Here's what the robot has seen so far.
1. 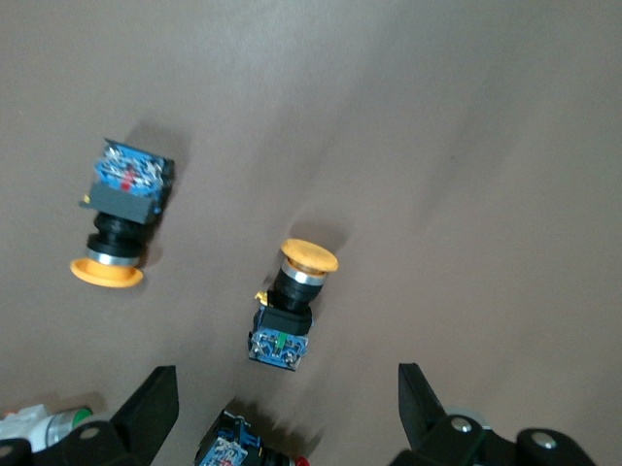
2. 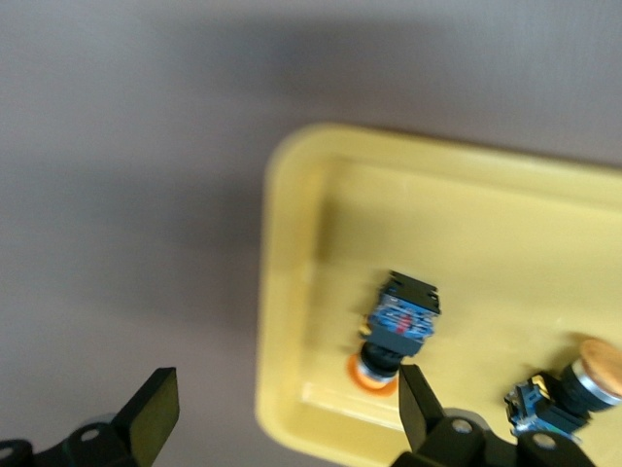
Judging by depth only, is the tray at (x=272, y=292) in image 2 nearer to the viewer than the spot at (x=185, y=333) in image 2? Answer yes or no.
yes
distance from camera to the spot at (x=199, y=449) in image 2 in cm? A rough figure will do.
40 cm
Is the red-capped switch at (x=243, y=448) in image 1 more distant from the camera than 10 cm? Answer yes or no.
yes
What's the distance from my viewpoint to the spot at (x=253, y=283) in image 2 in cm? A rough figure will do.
28 cm
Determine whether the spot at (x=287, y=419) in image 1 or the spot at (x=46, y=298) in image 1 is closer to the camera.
the spot at (x=46, y=298) in image 1
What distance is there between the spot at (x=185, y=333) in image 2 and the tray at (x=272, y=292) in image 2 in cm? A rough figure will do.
12 cm
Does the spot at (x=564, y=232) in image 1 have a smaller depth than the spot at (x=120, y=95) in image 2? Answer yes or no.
no
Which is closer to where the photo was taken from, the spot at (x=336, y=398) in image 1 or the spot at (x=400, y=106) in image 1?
the spot at (x=400, y=106) in image 1
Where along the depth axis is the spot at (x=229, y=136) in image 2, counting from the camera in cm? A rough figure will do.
23 cm
